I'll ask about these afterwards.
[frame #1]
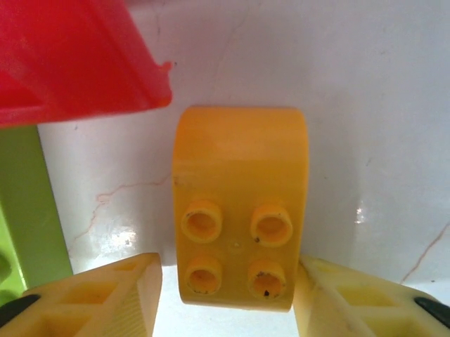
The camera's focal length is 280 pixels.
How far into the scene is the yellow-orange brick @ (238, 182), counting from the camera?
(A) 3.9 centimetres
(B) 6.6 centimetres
B
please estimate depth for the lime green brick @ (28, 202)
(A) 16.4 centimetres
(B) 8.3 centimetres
B
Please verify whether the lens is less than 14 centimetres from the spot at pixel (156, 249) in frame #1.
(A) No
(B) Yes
B
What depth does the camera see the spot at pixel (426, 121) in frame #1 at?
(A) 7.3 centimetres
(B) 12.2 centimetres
A
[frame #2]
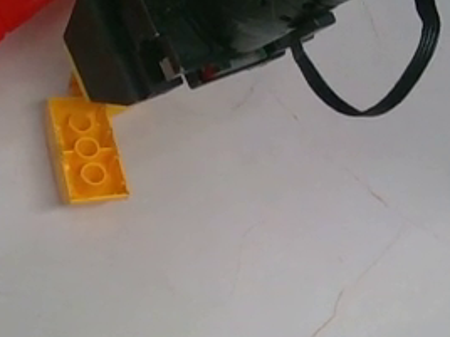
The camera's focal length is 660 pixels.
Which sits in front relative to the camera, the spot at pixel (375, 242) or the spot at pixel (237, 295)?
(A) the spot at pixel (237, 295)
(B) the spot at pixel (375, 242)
A
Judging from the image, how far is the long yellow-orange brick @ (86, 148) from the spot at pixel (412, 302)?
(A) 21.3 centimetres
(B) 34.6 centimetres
A
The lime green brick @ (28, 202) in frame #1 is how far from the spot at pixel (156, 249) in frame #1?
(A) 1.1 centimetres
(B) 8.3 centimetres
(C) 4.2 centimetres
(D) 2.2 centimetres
C
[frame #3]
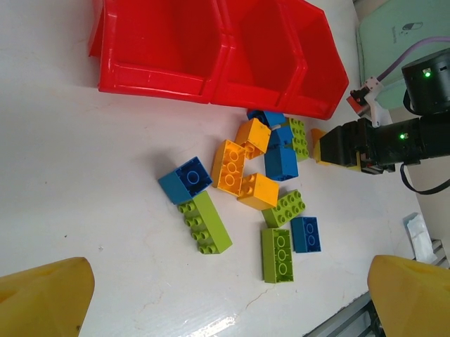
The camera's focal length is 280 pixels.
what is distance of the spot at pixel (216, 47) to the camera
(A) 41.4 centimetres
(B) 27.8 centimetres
B
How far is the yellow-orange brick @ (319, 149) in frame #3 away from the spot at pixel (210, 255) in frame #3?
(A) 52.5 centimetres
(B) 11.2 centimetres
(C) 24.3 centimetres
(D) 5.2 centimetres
C
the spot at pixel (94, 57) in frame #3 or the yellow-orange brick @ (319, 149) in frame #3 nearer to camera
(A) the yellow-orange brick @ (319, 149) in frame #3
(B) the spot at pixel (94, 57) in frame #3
B
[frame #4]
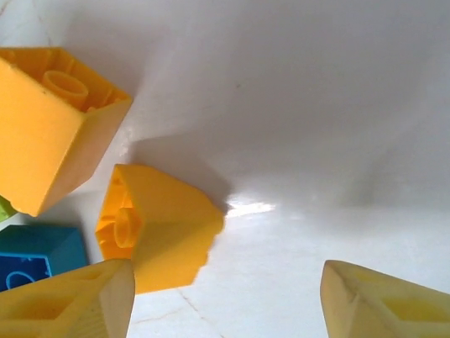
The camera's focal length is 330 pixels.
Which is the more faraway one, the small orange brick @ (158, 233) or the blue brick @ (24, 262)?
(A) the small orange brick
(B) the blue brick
B
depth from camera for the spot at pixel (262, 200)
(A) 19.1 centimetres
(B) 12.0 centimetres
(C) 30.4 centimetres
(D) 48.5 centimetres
B
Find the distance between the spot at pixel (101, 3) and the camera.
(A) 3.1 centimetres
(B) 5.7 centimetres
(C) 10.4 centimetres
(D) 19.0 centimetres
C
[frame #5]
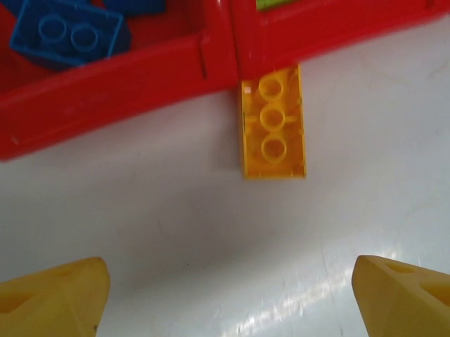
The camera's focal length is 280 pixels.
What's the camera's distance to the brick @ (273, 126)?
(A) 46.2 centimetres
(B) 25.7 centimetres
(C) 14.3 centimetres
C
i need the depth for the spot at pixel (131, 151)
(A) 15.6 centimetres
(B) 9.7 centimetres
A
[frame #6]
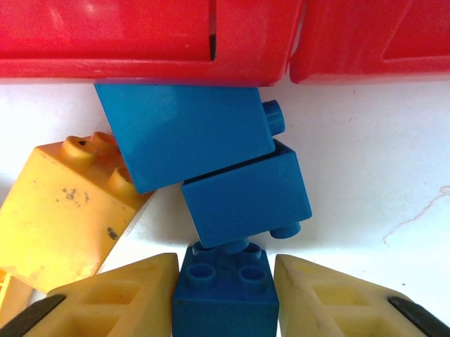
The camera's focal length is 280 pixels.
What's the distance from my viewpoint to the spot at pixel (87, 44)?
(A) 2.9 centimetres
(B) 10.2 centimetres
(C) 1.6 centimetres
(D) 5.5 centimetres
D
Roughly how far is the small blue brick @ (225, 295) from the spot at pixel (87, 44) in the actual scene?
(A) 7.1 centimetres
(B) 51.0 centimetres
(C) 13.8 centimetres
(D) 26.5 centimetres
A
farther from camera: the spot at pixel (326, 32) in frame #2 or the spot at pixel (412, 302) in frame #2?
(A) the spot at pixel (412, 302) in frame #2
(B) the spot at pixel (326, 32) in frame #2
B
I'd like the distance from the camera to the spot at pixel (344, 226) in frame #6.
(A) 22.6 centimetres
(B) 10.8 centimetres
B
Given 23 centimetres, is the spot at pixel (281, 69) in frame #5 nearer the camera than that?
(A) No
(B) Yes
B
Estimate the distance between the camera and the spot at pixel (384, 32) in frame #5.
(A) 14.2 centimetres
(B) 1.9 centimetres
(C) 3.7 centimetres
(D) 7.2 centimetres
A
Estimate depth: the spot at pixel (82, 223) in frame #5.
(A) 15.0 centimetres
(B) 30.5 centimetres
A
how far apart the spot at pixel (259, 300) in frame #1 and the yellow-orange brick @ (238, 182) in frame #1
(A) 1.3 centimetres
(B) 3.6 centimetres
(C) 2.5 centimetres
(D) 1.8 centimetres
B
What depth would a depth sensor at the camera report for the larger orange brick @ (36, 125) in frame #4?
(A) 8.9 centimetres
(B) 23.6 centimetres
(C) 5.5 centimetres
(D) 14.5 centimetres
A
